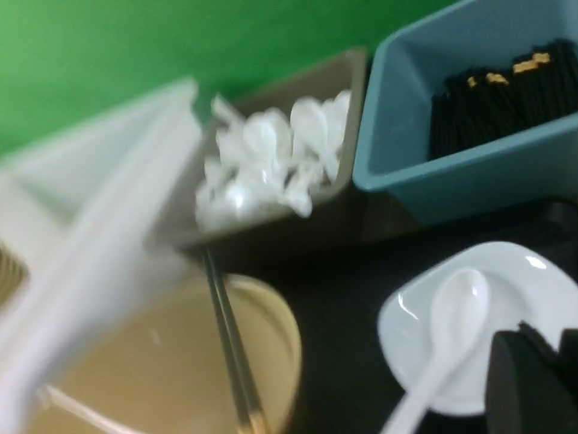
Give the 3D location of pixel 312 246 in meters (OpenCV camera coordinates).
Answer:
(0.022, 0.028, 0.512)

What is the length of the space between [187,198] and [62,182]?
0.383 metres

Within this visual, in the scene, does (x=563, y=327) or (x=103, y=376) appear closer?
(x=563, y=327)

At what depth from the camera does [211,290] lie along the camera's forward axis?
42.7 cm

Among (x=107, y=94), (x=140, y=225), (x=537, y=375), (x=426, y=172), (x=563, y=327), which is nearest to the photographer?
(x=537, y=375)

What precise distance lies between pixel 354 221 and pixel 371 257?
1.71 inches

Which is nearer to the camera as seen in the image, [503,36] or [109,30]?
[503,36]

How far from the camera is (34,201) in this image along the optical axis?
0.927m

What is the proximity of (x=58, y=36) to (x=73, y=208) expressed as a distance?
28.1 cm

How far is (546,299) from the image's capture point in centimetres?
33.5

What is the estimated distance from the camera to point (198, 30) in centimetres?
71.5

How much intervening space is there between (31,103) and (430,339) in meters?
0.737

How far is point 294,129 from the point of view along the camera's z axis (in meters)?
0.587

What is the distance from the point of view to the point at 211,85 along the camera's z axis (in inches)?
30.17

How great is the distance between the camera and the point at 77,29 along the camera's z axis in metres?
0.756

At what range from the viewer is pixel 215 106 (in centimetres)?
72.2

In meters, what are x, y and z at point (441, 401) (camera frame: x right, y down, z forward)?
(0.091, 0.110, 0.318)

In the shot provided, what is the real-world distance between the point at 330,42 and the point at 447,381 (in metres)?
0.476

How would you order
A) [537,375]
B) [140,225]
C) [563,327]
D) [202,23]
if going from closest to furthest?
[537,375] < [563,327] < [140,225] < [202,23]

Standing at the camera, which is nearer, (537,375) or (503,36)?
(537,375)

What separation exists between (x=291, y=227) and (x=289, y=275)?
0.060 meters

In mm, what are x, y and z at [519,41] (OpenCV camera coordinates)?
(253, -194, 588)

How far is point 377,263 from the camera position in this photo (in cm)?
47.5
